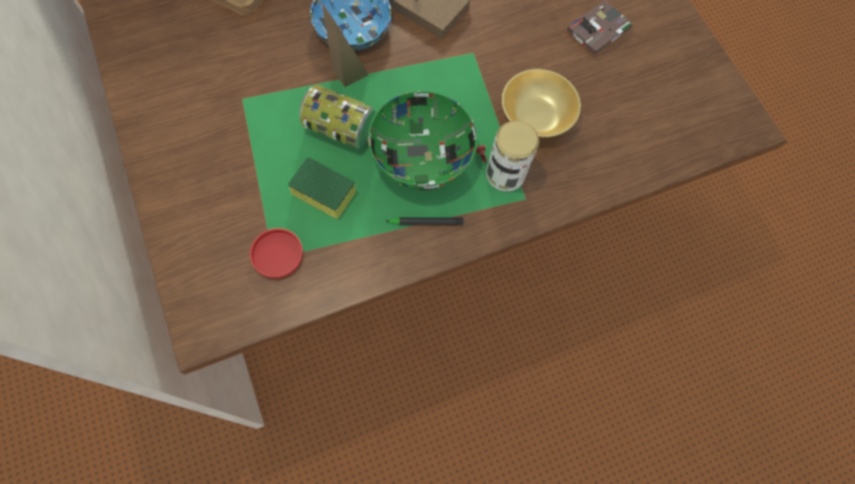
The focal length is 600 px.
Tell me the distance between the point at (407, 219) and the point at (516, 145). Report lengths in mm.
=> 210 millimeters.
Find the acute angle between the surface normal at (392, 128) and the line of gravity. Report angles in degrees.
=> 47 degrees.
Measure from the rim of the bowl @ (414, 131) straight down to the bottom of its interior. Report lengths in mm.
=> 62 millimeters.
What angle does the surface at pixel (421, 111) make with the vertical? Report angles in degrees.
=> 36 degrees.
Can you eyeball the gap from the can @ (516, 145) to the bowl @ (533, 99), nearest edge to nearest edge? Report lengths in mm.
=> 33 millimeters.
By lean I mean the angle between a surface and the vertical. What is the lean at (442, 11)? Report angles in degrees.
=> 90 degrees.
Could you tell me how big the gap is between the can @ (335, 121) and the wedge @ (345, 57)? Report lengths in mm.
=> 42 millimeters.
